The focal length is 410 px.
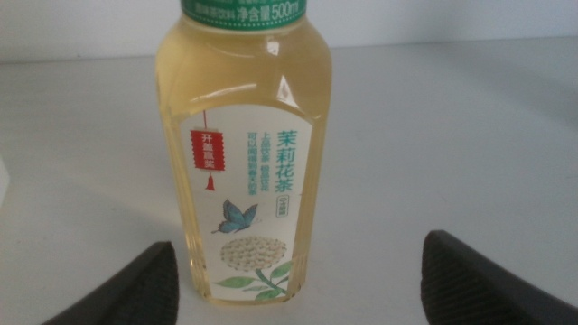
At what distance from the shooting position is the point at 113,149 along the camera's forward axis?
306mm

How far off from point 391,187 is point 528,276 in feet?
0.319

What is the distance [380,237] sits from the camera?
254 millimetres

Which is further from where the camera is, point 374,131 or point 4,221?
point 374,131

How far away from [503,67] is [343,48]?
0.168m

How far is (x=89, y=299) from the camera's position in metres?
0.085

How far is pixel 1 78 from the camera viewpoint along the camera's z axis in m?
0.376

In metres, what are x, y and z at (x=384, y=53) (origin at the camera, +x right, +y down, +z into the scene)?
(0.098, -0.120, 0.442)

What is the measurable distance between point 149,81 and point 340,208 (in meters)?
0.224

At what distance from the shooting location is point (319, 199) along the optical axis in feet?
0.905

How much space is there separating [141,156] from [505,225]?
0.838 feet

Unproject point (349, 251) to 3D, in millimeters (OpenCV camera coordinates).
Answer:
(34, 52, 245)

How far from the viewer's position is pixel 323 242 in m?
0.249

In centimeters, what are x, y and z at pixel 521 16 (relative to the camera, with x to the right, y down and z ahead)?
(25.6, -16.6, 46.1)

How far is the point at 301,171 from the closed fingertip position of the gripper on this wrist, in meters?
0.043

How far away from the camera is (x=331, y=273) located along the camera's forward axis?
23.4 centimetres

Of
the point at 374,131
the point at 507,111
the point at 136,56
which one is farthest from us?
the point at 136,56

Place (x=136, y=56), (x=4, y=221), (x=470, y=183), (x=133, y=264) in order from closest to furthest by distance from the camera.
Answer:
1. (x=133, y=264)
2. (x=4, y=221)
3. (x=470, y=183)
4. (x=136, y=56)

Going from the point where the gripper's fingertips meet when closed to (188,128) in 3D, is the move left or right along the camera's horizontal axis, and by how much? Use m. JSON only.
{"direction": "left", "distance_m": 0.039}

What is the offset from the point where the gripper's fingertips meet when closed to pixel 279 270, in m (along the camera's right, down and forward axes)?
(-0.011, 0.022, 0.078)

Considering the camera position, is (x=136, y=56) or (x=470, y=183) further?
(x=136, y=56)

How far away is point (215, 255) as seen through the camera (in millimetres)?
184

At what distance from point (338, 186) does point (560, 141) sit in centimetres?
19.7

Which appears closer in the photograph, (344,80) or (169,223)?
(169,223)

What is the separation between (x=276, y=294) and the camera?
0.700 feet

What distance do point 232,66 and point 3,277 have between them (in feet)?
0.627

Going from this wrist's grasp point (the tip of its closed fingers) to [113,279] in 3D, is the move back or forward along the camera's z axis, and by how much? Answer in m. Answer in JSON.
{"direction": "back", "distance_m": 0.026}
